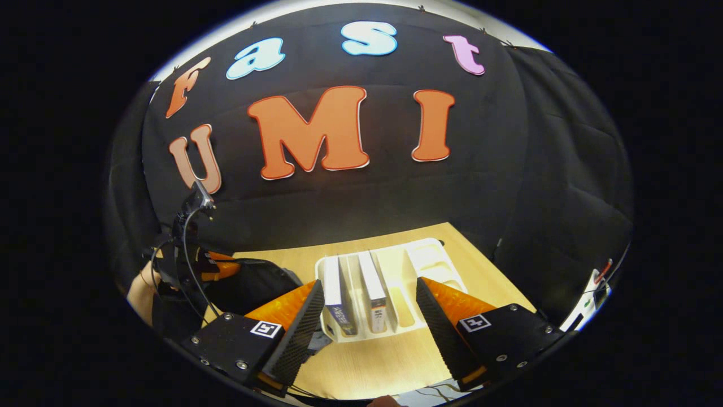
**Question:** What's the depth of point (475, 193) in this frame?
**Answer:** It's roughly 75.7 cm from the lens.

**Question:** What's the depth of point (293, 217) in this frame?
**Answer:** It's roughly 68.3 cm from the lens.

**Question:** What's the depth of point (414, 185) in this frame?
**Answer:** It's roughly 68.3 cm from the lens.

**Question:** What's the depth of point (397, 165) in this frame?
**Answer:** It's roughly 61.5 cm from the lens.

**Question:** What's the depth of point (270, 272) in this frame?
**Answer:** It's roughly 35.3 cm from the lens.

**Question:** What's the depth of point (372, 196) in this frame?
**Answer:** It's roughly 68.2 cm from the lens.

